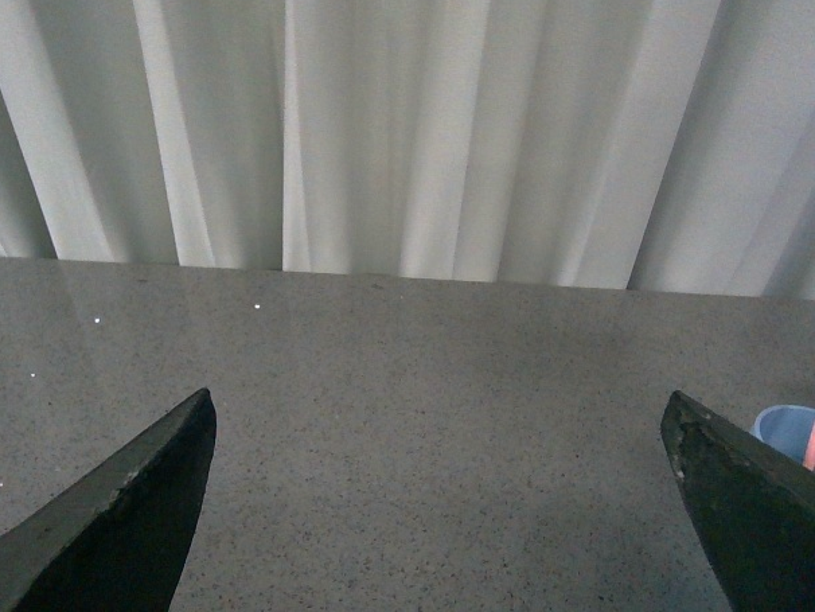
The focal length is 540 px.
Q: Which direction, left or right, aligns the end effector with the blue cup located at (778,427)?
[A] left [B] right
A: B
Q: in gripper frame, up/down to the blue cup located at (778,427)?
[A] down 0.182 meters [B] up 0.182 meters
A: A
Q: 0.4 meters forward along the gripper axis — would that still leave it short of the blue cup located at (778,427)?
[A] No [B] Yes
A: A
